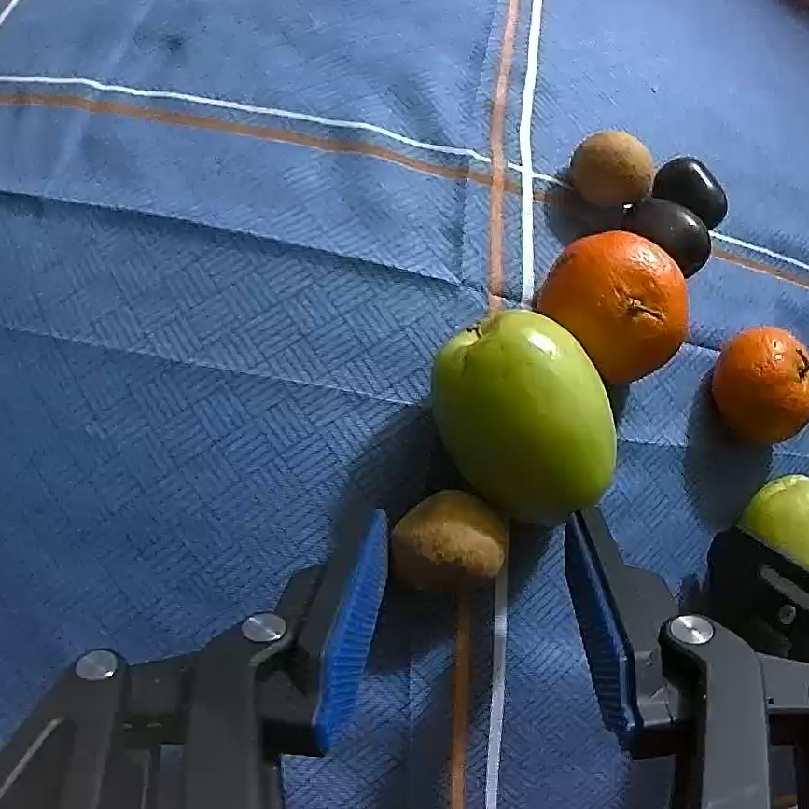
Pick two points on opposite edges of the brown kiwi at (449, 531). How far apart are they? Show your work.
Physical span ≈ 2.2 cm
Edges: (449, 490), (449, 591)
Apparent span = 591 − 490 = 101 px
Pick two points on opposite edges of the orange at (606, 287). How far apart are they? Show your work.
Physical span ≈ 3.9 cm
Edges: (568, 246), (672, 357)
Apparent span = √((672 − 568)² + (357 − 246)²) = 152 px
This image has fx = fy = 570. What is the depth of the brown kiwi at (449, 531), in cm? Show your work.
Depth = focal length × physical span ÷ apparent span = 570 × 2.2 ÷ 101 = 12.4 cm
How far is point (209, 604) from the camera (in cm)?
11.6
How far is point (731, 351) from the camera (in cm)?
16.1
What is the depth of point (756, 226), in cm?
19.7
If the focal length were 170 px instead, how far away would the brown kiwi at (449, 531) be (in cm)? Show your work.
Depth = focal length × physical span ÷ apparent span = 170 × 2.2 ÷ 101 = 3.7 cm
